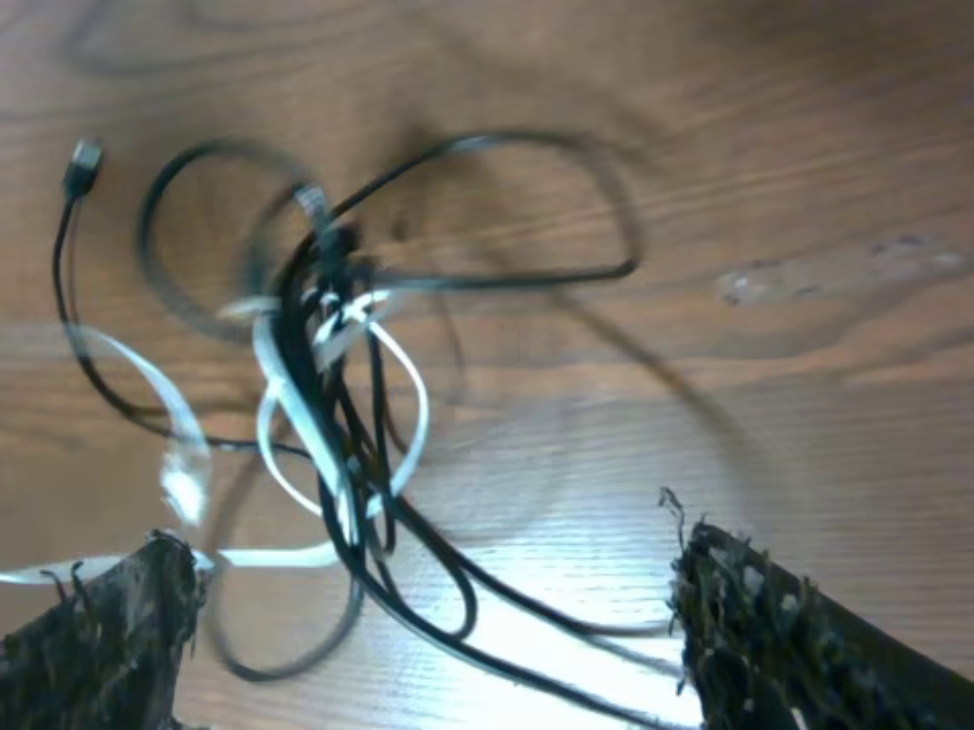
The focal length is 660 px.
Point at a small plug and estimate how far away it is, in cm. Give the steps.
Position in the image: (86, 161)
Endpoints: (72, 200), (92, 140)
Apparent size = sqrt((92 - 72)^2 + (200 - 140)^2) = 63 px
Physical size: about 3.8 cm
Depth = focal length * physical size / apparent size = 660 * 3.8 / 63 = 39.8 cm
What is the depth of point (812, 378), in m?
0.262
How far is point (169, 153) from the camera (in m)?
0.378
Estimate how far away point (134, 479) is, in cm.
39.8
